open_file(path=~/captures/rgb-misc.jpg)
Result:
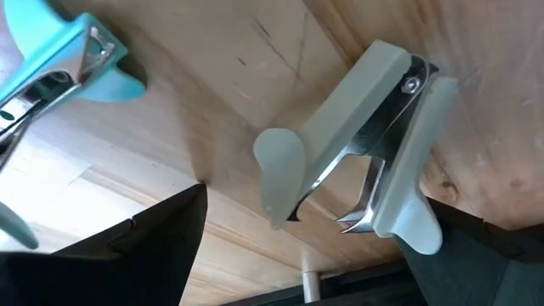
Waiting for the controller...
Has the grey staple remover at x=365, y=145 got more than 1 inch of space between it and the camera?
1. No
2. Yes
2
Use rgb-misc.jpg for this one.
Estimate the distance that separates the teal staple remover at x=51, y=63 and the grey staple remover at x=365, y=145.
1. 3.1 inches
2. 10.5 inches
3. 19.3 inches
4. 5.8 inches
1
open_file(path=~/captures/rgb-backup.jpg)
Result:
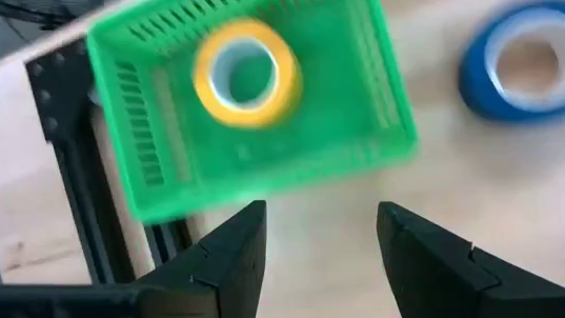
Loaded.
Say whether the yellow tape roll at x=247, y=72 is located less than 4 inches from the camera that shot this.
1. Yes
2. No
2
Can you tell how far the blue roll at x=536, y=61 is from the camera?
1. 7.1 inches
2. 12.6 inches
1
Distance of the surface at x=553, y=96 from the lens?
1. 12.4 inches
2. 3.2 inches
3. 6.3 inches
3
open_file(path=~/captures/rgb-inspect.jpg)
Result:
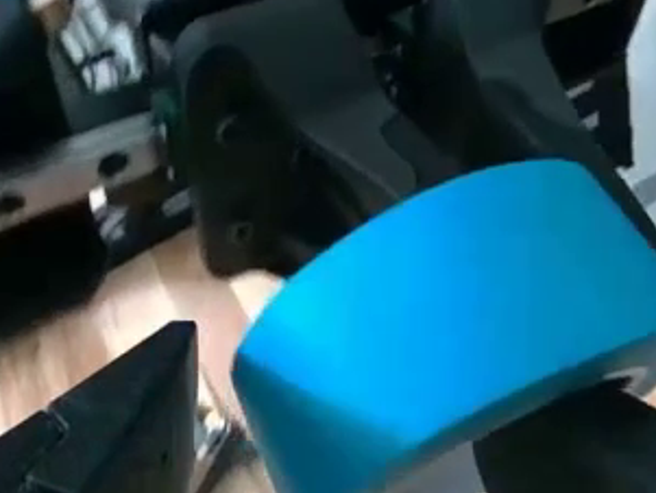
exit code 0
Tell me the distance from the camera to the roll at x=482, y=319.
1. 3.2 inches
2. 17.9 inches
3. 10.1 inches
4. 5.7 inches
1
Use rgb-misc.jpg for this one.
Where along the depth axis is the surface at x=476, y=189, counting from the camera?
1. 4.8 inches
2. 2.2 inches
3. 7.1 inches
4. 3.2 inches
1
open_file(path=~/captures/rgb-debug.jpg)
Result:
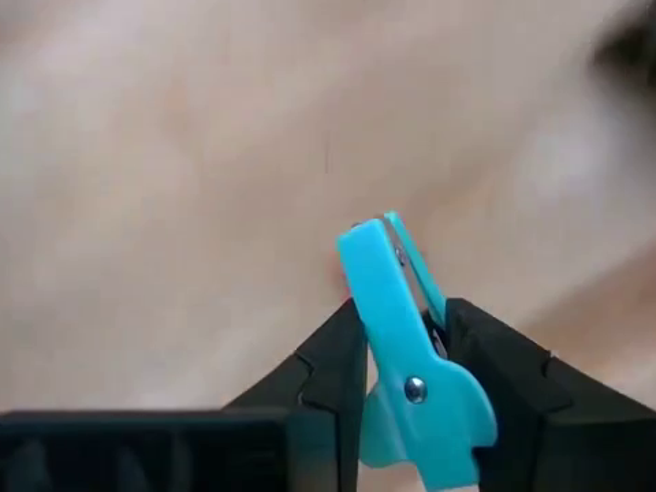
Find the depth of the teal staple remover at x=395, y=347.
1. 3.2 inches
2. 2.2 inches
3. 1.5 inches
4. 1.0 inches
1
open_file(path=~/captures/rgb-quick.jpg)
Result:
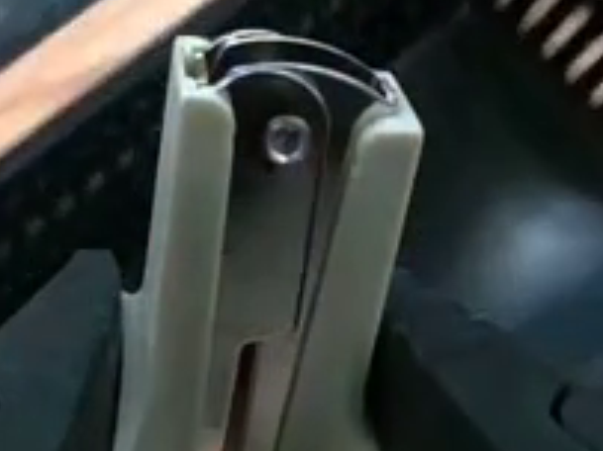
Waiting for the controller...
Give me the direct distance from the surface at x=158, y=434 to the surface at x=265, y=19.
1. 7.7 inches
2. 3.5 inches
2
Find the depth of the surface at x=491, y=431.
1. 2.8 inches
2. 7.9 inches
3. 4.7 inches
1
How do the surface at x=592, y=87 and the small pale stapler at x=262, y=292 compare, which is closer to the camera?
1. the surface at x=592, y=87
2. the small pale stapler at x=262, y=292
2
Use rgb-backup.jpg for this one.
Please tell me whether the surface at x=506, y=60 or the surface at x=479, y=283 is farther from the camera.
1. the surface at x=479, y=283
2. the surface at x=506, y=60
2
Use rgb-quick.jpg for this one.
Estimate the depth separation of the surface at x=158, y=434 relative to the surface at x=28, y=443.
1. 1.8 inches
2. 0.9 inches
2
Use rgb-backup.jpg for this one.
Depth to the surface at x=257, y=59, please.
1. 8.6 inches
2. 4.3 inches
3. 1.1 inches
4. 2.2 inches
1
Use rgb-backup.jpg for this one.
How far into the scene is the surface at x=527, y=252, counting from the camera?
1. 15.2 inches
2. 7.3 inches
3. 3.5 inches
2
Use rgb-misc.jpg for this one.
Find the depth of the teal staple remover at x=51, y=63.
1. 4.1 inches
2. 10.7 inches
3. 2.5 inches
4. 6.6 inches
3
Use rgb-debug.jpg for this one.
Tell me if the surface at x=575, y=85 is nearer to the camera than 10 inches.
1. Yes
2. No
1
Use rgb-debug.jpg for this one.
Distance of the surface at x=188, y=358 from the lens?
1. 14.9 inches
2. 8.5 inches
2
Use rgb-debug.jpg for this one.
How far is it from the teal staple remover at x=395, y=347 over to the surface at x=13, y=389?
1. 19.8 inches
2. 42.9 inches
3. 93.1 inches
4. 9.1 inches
4
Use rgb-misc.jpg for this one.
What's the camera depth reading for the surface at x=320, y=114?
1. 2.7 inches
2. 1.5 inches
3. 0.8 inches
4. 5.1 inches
1
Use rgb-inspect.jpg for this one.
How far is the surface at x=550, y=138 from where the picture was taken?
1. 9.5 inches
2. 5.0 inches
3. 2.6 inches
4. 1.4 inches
2
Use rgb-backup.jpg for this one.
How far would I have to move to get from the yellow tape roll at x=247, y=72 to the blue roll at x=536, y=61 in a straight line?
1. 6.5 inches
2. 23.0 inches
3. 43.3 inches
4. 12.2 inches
1
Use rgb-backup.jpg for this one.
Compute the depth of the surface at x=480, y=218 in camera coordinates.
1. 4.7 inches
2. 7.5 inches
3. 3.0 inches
2
